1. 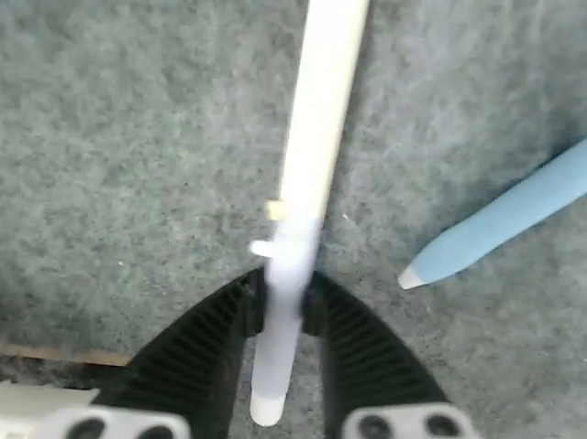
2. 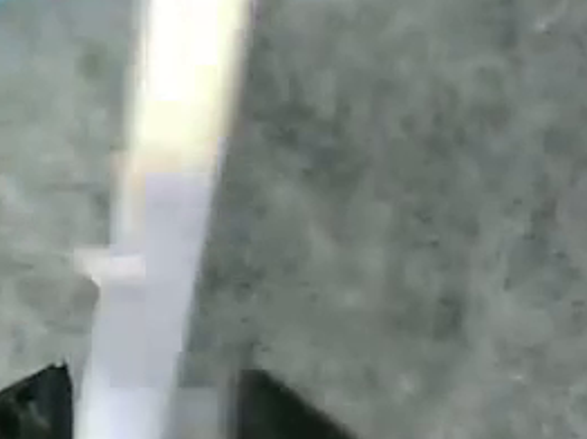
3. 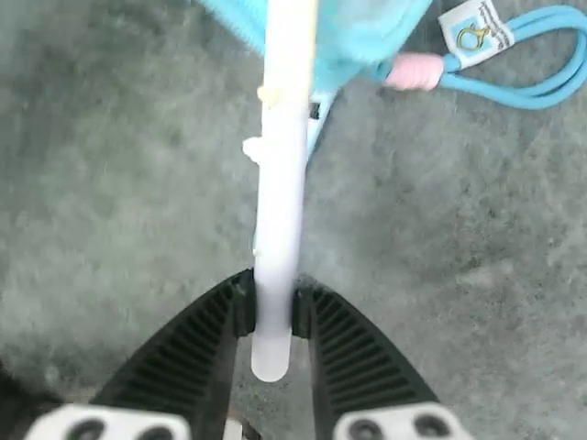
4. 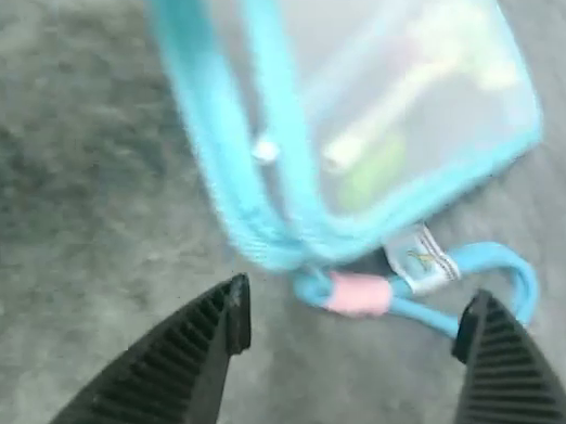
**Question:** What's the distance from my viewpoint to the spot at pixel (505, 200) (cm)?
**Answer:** Approximately 25.1 centimetres

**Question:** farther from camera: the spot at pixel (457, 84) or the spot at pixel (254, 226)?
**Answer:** The spot at pixel (457, 84)

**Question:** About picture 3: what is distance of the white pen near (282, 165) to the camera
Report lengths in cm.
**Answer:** Approximately 11.4 centimetres

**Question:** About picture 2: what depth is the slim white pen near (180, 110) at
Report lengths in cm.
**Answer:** Approximately 13.4 centimetres

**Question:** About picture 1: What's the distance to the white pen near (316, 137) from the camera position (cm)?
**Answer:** Approximately 9.5 centimetres

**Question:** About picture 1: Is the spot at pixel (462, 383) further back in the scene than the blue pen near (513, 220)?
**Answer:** Yes

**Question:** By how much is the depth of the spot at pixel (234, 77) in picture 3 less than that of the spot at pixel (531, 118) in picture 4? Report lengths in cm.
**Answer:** 6.4 centimetres

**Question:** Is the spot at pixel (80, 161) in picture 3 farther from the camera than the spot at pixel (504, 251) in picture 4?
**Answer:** No

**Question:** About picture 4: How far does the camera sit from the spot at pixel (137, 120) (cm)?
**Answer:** Approximately 19.6 centimetres

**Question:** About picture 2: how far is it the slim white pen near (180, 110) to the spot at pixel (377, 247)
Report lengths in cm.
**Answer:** Approximately 3.4 centimetres

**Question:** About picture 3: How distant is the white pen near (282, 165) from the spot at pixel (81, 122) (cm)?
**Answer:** Approximately 13.3 centimetres

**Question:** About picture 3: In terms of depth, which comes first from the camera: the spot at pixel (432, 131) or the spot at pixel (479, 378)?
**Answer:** The spot at pixel (432, 131)

